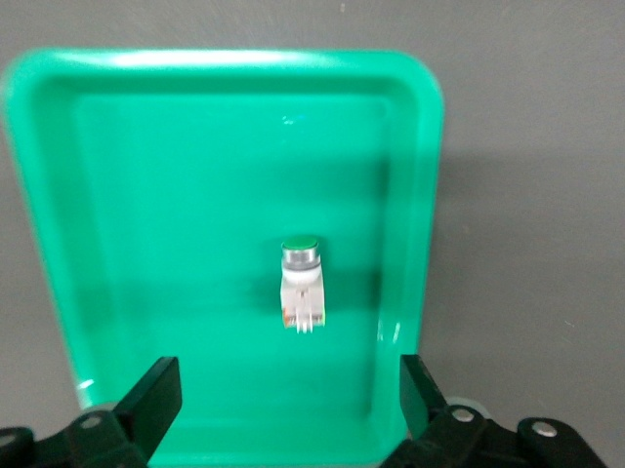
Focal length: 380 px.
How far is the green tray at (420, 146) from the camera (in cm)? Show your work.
Real size ≈ 26.6 cm
Edges: (41, 258), (428, 258)
Size in the image = 428 - 41 = 387 px
Distance = focal length * real size / size in the image = 380 * 26.6 / 387 = 26.1 cm
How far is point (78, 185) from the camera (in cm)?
26.0
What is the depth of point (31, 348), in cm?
31.5
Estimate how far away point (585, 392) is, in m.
0.35
